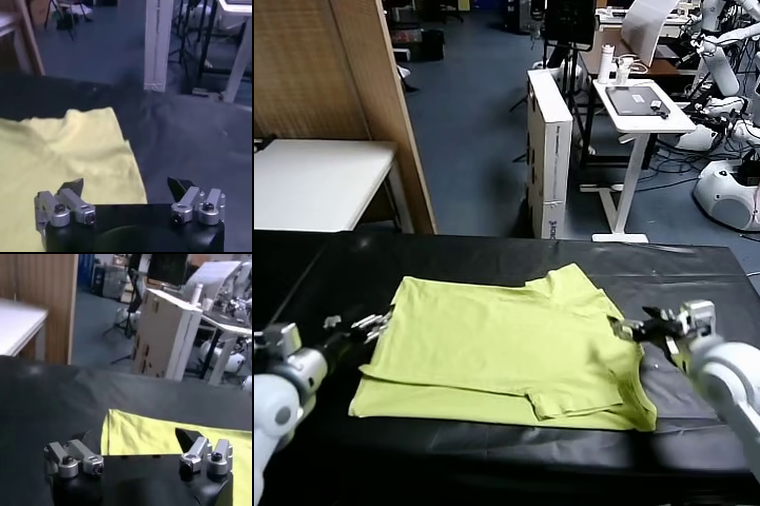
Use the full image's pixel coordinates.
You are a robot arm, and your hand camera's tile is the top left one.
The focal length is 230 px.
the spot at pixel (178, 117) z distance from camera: 43 centimetres
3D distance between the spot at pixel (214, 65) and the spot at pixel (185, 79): 46 centimetres
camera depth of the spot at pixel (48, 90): 51 centimetres
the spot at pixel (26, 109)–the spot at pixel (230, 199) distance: 40 centimetres
